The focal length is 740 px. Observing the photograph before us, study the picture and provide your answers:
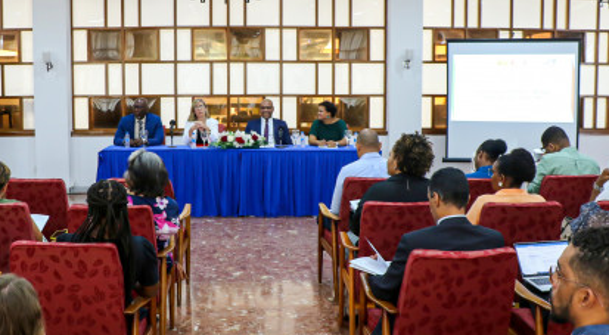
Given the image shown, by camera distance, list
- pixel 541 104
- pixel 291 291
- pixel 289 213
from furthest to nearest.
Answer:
pixel 541 104 > pixel 289 213 > pixel 291 291

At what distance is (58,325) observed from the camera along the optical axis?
2731 millimetres

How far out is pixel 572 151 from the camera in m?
5.72

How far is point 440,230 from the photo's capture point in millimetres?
2936

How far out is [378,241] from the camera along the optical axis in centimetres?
373

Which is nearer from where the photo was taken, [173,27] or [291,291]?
[291,291]

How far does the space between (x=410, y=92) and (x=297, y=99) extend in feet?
4.96

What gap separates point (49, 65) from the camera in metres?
9.56

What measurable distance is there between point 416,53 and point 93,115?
173 inches

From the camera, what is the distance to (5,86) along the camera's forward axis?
996 centimetres

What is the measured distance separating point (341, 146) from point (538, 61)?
3.05 meters

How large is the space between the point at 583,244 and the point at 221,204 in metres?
6.57

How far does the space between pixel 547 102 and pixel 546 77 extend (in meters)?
0.32

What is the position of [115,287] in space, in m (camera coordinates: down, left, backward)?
(0.44, 0.70, -2.69)

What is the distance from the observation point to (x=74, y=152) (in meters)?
9.93

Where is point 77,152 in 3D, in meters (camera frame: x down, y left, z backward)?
(-0.20, 3.09, -9.94)

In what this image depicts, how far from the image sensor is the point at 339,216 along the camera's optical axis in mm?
4835

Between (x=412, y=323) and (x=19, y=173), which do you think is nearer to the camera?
(x=412, y=323)

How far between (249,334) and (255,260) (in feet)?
6.11

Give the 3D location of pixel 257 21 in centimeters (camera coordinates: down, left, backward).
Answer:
(-195, 64, -999)

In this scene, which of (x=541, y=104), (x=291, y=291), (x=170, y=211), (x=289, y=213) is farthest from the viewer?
(x=541, y=104)

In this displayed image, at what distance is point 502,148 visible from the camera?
545 cm
